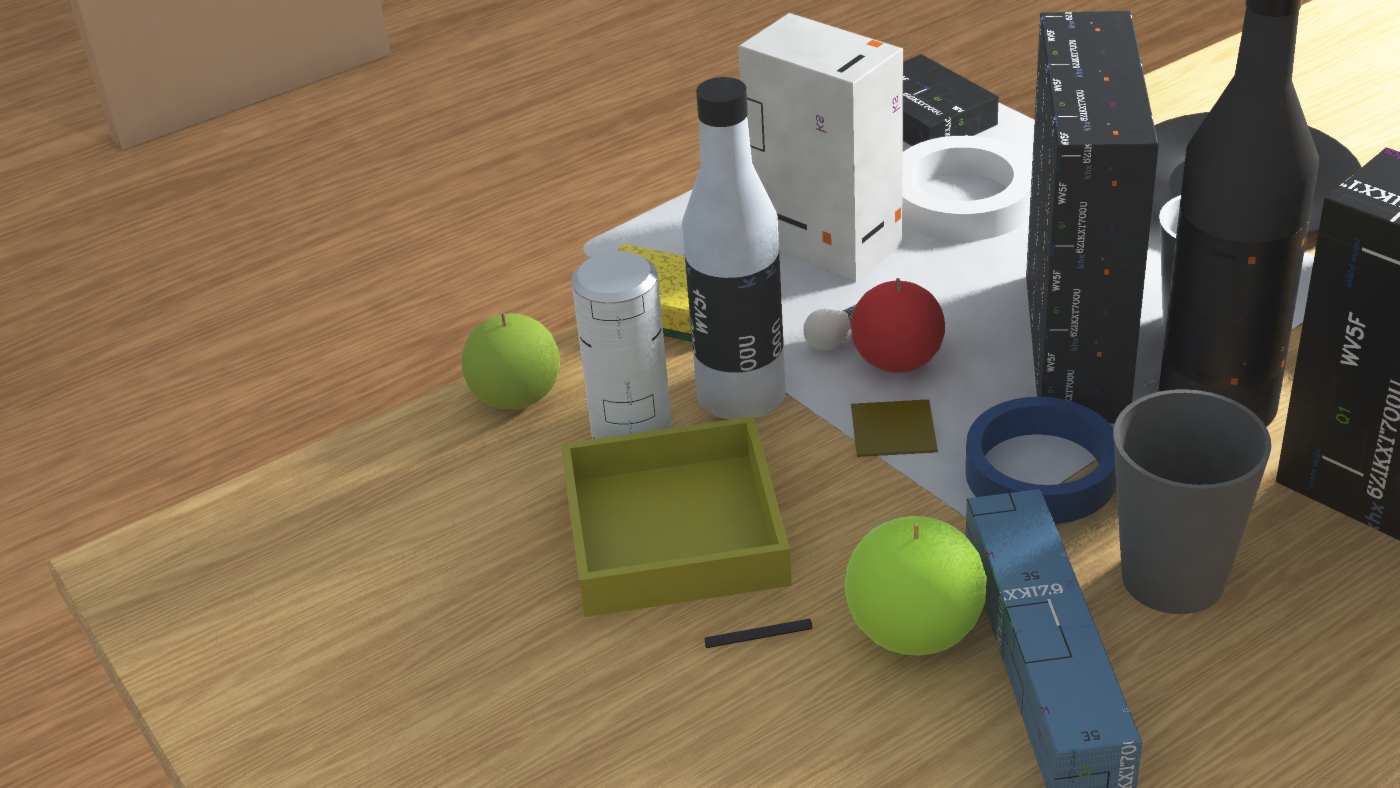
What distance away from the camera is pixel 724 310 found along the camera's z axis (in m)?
1.171

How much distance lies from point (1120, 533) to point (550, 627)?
13.19 inches

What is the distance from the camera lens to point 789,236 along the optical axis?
1.359 meters

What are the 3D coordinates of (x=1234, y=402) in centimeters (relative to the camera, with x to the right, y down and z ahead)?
(30.0, 0.5, 104.2)

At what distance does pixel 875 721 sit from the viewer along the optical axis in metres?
1.018

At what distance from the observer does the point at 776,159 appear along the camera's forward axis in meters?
1.325

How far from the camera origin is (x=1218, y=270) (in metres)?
1.106

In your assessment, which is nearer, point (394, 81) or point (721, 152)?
point (721, 152)

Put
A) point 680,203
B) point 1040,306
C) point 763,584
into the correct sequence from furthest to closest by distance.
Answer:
point 680,203
point 1040,306
point 763,584

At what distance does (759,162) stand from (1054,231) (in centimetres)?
29.2

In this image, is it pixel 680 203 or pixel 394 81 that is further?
pixel 394 81

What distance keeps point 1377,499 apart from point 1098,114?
0.281 metres

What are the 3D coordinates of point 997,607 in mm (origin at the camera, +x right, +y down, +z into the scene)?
(167, 120, 1042)

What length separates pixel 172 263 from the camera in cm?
308.8

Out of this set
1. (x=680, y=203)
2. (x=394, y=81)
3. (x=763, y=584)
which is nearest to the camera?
(x=763, y=584)

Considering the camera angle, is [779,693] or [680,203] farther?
[680,203]

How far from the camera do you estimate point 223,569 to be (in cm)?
114.8

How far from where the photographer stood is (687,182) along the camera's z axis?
318.1cm

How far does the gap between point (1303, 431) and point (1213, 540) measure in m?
0.133

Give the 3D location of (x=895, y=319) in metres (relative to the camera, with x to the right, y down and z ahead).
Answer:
(0.128, -0.049, 1.216)

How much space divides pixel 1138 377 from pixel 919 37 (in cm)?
239.4

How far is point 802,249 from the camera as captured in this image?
4.453 feet

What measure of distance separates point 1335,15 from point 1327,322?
2.122 ft
